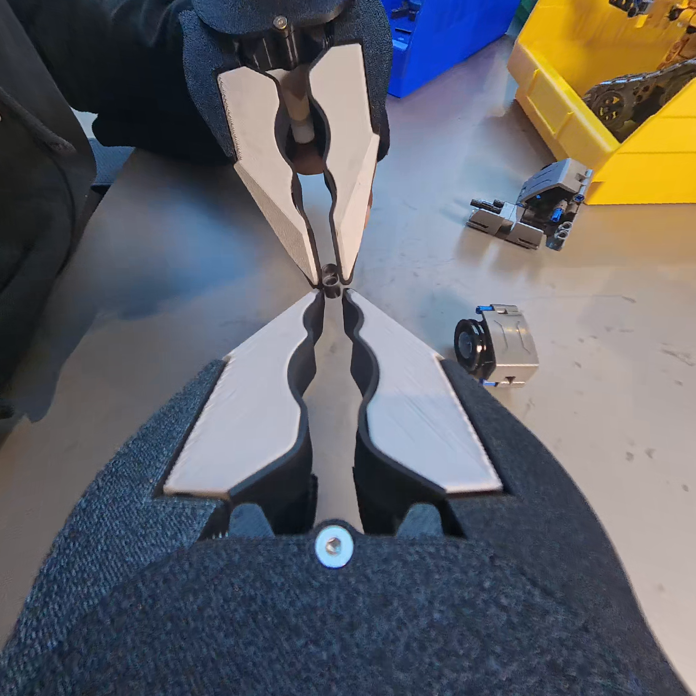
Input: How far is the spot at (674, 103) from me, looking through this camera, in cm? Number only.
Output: 20.8
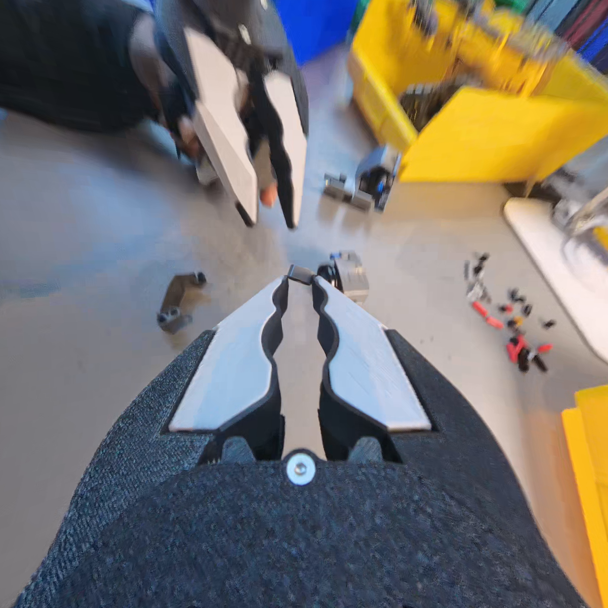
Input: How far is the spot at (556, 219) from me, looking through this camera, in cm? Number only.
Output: 34.4
